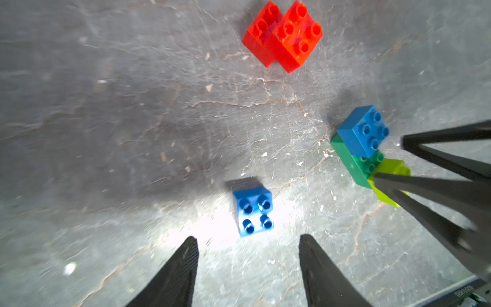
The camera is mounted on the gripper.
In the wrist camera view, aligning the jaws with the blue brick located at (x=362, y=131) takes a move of one hundred two millimetres to the right and thirty-three millimetres up.
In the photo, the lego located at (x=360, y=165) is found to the right of the gripper.
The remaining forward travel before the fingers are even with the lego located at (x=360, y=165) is eighty-eight millimetres.
